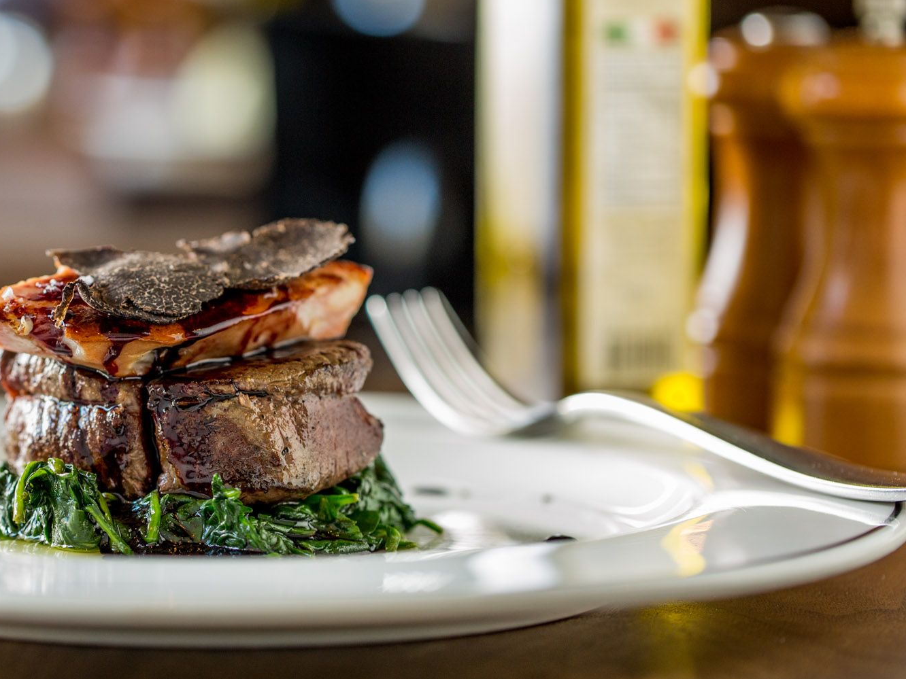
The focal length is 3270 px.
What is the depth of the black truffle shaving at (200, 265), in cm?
68.0
